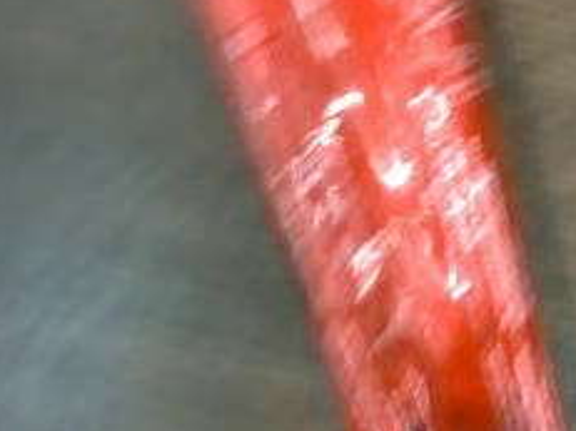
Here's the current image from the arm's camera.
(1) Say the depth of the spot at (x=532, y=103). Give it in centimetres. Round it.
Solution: 9 cm
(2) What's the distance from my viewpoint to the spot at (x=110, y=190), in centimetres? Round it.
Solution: 11 cm
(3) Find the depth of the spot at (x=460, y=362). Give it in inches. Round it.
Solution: 4 in
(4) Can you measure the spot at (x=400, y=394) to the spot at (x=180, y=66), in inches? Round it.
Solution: 2 in
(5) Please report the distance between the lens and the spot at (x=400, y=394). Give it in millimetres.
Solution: 99 mm
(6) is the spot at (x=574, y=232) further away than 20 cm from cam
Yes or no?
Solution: No
